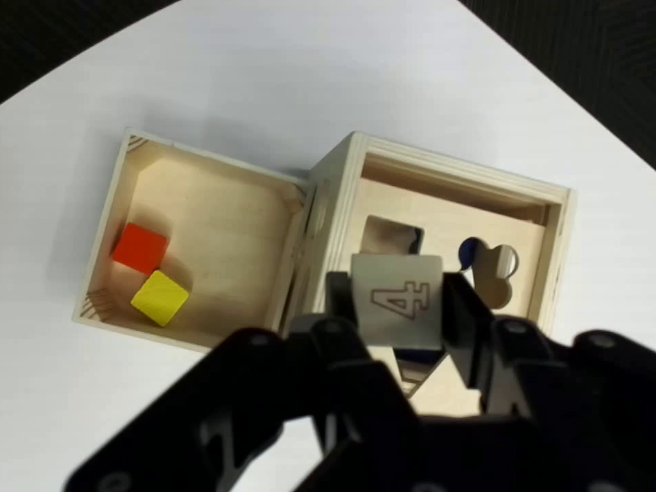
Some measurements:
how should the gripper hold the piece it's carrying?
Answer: grip it firmly by two opposite sides and keep it level so it doesn't slip.
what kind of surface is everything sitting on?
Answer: a white tabletop with a curved edge
Between the pale block at (396, 333) and the point at (229, 225), which is at greater depth?
Answer: The point at (229, 225).
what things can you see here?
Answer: a wooden box with cutouts, an open wooden tray, red and yellow blocks, a pale block with a 4 on it, a black gripper
Tell me the distance from the viewpoint to the yellow block at (160, 298). Roughly is fine.
Answer: Roughly 35 cm.
Estimate how far from the lens the red block at (140, 247) is. Roughly is fine.
Answer: Roughly 35 cm.
